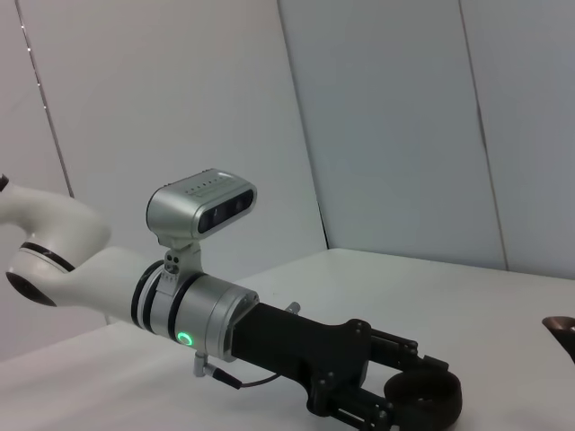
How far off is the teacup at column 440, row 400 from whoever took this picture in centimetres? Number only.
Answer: 37.5
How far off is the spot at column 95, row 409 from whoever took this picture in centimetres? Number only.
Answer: 53.1
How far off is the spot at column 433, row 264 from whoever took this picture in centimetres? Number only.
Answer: 77.4
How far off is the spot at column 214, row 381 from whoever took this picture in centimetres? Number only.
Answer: 53.5
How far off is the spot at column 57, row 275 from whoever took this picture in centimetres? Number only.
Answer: 44.6
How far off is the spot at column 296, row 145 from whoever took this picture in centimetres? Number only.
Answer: 97.5
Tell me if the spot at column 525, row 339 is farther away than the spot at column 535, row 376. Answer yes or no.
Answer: yes
